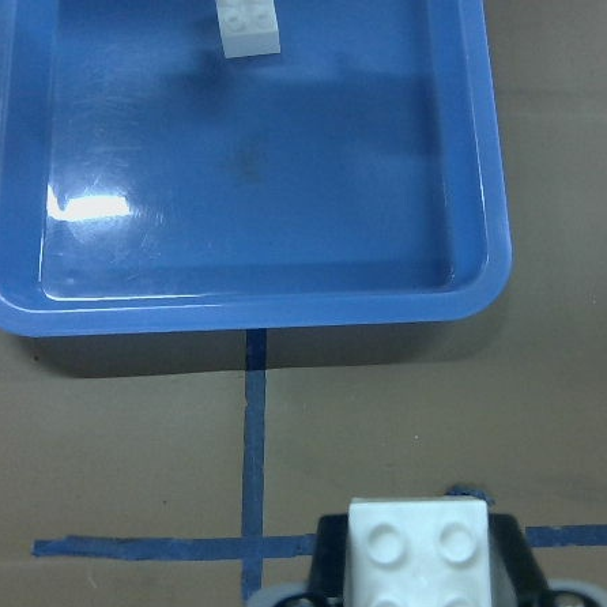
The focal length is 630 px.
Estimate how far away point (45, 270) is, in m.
0.328
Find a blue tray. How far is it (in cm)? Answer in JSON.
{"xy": [166, 187], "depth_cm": 34.4}
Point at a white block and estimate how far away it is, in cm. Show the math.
Position in the image: (248, 21)
Edges: (220, 29), (277, 23)
Apparent size = sqrt((277 - 220)^2 + (29 - 23)^2) = 57 px
True size: about 3.1 cm
Depth = focal length * true size / apparent size = 630 * 3.1 / 57 = 34.3 cm
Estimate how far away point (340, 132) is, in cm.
36.1
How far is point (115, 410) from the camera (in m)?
0.314
